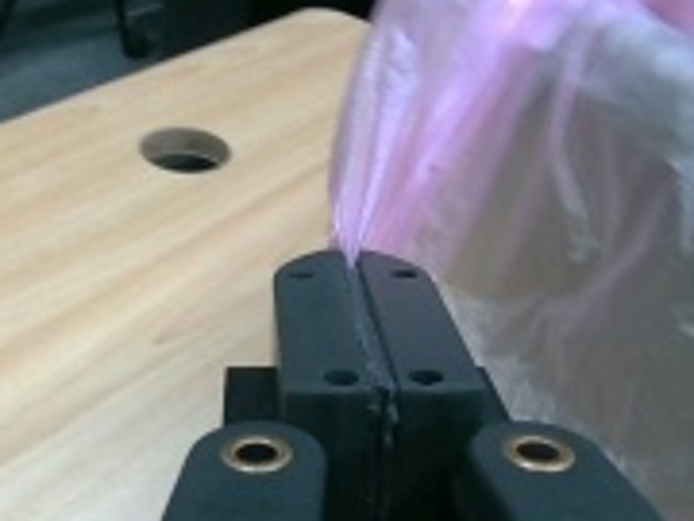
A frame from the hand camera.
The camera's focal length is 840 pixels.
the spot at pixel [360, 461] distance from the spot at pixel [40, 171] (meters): 0.379
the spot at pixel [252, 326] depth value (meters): 0.351
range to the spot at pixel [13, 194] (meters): 0.399
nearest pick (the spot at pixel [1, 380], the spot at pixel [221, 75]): spot at pixel [1, 380]
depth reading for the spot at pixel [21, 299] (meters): 0.338
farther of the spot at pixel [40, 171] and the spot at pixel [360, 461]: spot at pixel [40, 171]
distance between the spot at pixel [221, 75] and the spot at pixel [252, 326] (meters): 0.247
